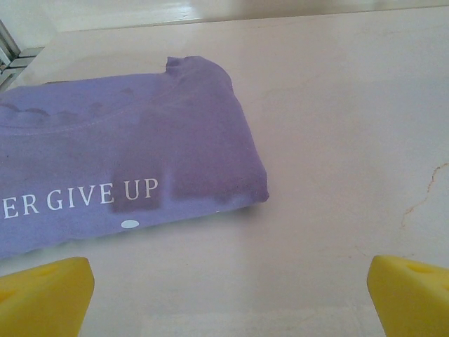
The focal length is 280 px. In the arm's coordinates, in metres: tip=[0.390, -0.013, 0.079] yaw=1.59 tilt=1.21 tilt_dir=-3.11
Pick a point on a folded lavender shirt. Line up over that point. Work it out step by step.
Folded lavender shirt: at (105, 161)
Going straight down, the gripper lands at: (234, 324)
Error right in the image ≈ -0.075 m
Error up in the image ≈ 0.079 m
Image right, in the arm's axes = (cos(yaw), sin(yaw)) = (cos(1.59), sin(1.59)) = (-0.019, 1.000)
Image up, in the arm's axes = (-sin(yaw), cos(yaw)) = (-1.000, -0.019)
Move = error right × image right + error up × image up = -0.075 × (-0.019, 1.000) + 0.079 × (-1.000, -0.019) = (-0.078, -0.077) m
Target = tip + move = (0.390, -0.013) + (-0.078, -0.077) = (0.312, -0.090) m
Length of the move = √((-0.078)² + (-0.077)²) = 0.110 m
Lined up already (within 0.02 m)? 0.110 ≥ 0.02, so no
